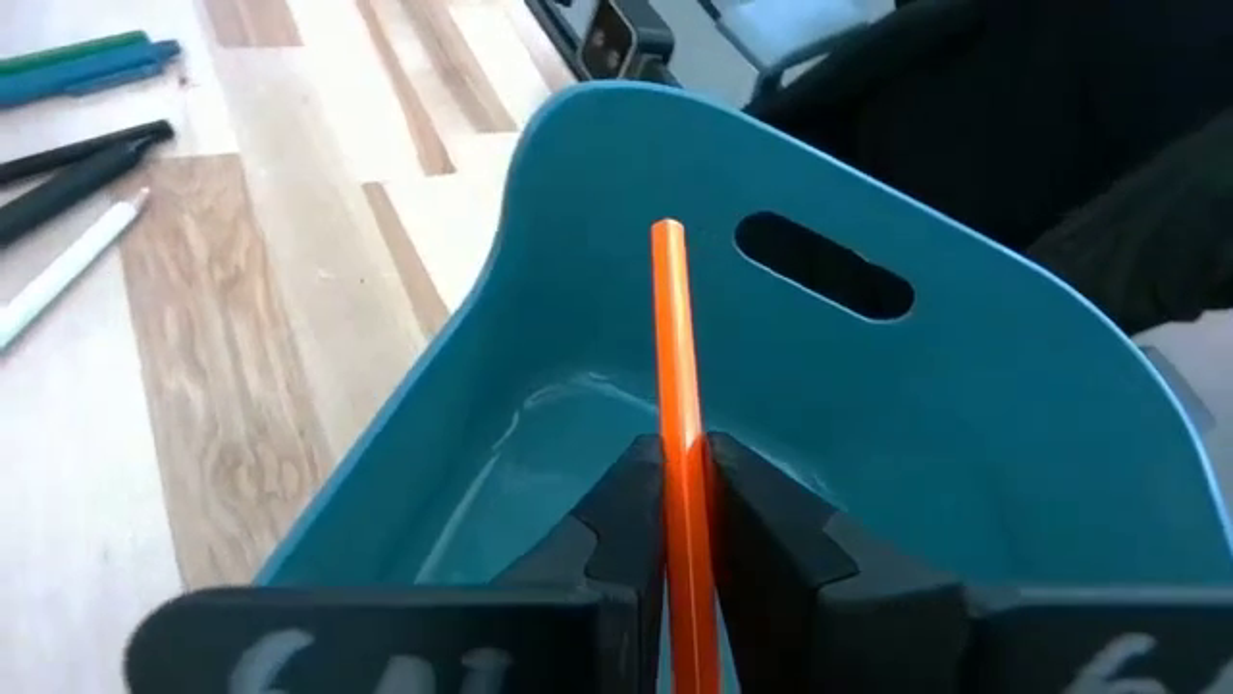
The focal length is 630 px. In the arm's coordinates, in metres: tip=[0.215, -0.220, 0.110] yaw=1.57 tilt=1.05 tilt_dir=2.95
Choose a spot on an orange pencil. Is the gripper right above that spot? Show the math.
Orange pencil: at (671, 347)
Going straight down, the gripper lands at: (680, 462)
Offset right in the picture: about -0.006 m
Offset up in the picture: about 0.015 m
Picture right, in the arm's axes = (cos(yaw), sin(yaw)) = (cos(1.57), sin(1.57)) = (0.001, 1.000)
Picture up, in the arm's axes = (-sin(yaw), cos(yaw)) = (-1.000, 0.001)
Move = offset right * picture right + offset up * picture up = -0.006 * (0.001, 1.000) + 0.015 * (-1.000, 0.001) = (-0.015, -0.006) m
Goal = tip + move = (0.215, -0.220) + (-0.015, -0.006) = (0.200, -0.226) m
Distance to move = sqrt((-0.015)^2 + (-0.006)^2) = 0.016 m
Lined up (within 0.02 m)? 0.016 < 0.02, so yes
